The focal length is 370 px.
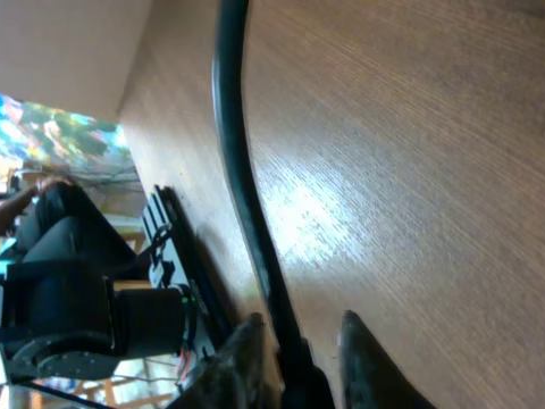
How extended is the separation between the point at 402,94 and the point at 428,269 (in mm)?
114

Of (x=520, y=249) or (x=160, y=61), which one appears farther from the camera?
(x=160, y=61)

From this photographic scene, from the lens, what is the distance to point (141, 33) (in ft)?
2.339

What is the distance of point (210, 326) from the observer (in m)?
0.346

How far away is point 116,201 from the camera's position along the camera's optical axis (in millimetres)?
2699

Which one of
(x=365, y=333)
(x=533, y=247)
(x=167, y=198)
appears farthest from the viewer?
(x=167, y=198)

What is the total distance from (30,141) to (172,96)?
2.227 metres

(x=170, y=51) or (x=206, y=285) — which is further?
(x=170, y=51)

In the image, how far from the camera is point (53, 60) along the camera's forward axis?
2.252ft

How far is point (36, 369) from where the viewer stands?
270mm

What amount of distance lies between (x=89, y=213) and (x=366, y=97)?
147.6 centimetres

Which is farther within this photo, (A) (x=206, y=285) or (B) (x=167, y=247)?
(B) (x=167, y=247)

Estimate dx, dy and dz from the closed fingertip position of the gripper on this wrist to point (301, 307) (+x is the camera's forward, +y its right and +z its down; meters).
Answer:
(0.191, 0.015, 0.045)

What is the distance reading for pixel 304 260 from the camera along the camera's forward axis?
0.950 ft

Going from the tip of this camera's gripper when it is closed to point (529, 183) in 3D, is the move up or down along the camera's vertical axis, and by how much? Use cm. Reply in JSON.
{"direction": "up", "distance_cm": 4.5}

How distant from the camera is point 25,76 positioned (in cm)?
68.5

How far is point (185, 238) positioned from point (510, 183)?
0.350m

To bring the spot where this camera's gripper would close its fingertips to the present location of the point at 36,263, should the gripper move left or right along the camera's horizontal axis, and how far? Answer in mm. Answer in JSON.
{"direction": "left", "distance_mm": 188}

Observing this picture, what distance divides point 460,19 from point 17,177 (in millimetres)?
2538

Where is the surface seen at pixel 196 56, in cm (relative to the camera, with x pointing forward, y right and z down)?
(50.6, -10.1, -20.0)

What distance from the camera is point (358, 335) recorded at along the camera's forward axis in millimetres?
77

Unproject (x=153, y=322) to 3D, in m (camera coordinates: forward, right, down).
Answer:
(0.329, -0.102, 0.102)

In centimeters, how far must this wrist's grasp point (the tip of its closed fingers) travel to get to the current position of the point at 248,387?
3.0

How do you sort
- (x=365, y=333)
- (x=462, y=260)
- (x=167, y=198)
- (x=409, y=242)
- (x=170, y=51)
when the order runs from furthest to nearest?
(x=170, y=51) → (x=167, y=198) → (x=409, y=242) → (x=462, y=260) → (x=365, y=333)

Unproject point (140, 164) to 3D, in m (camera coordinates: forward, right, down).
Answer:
(0.633, -0.218, -0.067)

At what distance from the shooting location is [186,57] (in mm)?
534

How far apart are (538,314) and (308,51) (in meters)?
0.259
